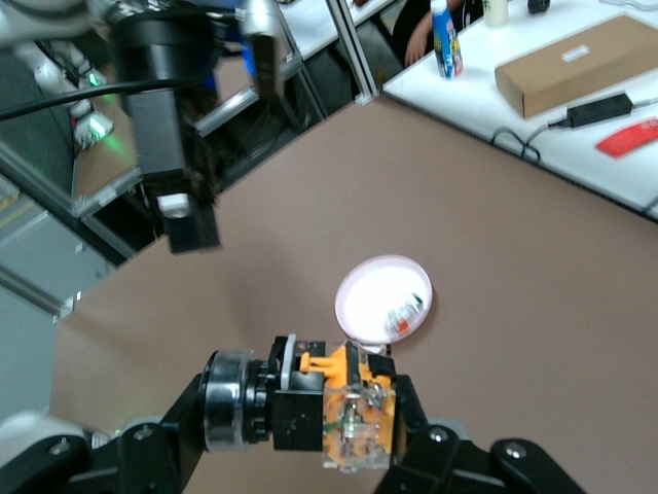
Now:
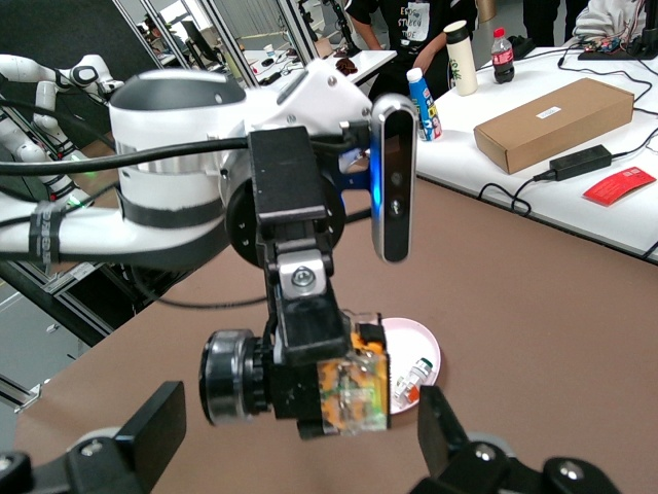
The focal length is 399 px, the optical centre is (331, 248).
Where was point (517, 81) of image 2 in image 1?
[550, 14]
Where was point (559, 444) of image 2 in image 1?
[527, 377]
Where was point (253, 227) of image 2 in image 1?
moved
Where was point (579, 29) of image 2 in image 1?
out of view
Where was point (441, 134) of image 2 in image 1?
[462, 72]
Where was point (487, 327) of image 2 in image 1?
[480, 271]
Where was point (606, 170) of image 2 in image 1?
[624, 120]
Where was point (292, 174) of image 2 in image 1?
moved
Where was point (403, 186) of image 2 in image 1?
moved
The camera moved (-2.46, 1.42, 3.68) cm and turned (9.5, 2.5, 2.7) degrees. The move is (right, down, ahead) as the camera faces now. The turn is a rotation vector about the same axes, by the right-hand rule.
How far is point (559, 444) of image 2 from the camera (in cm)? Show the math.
In image 1: (527, 377)
Lens distortion: small
Corrected for the turn = (527, 377) rotated by (-9.5, -2.5, -2.7) degrees = (526, 441)
Disparity in x = 526 − 559 = -33 px
Pixels from centre = 526 − 331 = 195 px
Depth = (focal length × move right − pixels from centre × move ahead) / disparity = (399 × (-2.46) − 195 × 3.68) / (-33) = (-981.54 − 717.6) / (-33) = -1699.14 / (-33) = 51.5 cm
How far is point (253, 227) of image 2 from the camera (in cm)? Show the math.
In image 1: it moved, so can't triangulate
Depth by eye ≈ 25.3 cm
